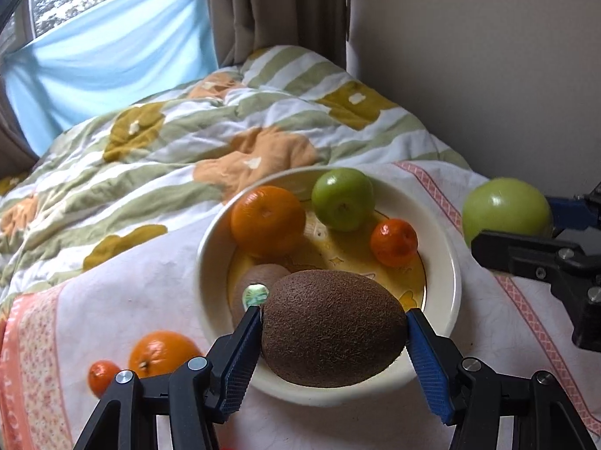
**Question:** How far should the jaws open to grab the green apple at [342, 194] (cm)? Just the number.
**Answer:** 5.1

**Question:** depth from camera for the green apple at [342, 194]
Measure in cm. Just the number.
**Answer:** 20.5

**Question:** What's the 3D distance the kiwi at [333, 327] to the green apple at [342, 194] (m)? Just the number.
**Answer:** 0.133

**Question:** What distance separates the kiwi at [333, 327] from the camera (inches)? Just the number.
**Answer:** 3.5

